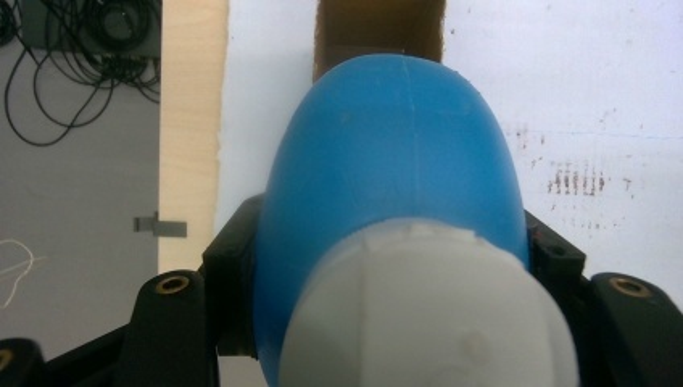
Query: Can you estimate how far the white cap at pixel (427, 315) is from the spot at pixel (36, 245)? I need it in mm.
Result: I'd say 1339 mm.
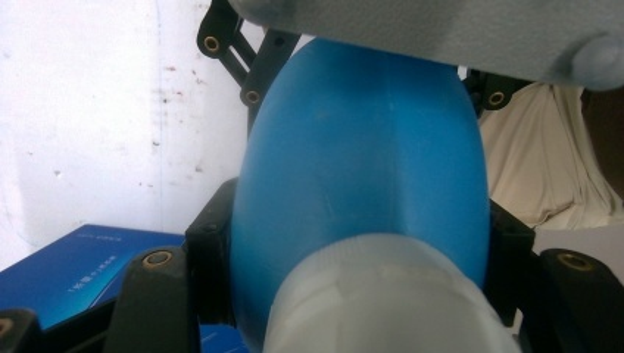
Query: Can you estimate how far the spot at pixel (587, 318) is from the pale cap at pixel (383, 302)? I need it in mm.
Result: I'd say 37 mm.
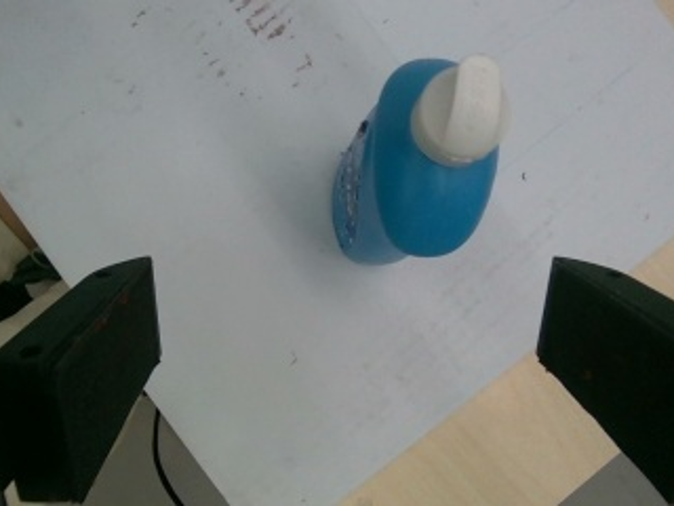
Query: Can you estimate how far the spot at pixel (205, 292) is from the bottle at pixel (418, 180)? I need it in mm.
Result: I'd say 205 mm.
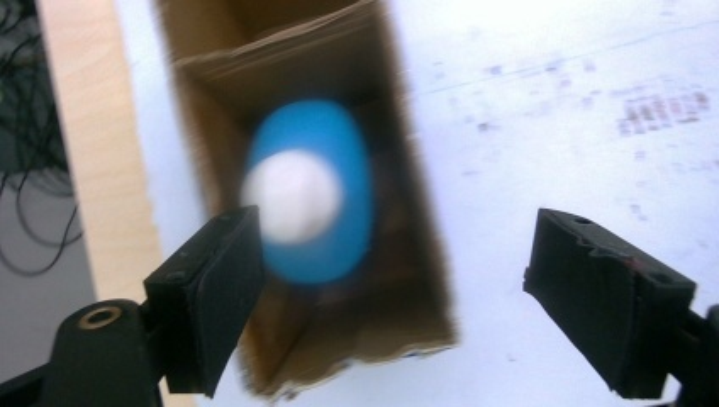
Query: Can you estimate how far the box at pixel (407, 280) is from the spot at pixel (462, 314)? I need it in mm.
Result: I'd say 59 mm.
